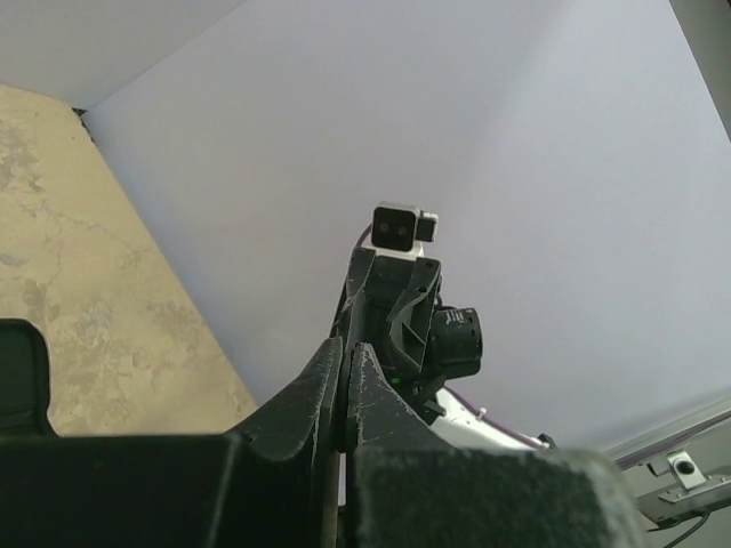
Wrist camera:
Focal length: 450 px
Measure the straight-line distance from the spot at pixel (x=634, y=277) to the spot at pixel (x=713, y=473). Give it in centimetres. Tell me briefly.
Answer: approx 39.4 cm
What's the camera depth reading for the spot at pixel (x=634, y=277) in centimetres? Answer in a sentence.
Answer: It's about 78.3 cm away.
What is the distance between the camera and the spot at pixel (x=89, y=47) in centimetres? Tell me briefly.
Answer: Approximately 65.4 cm.
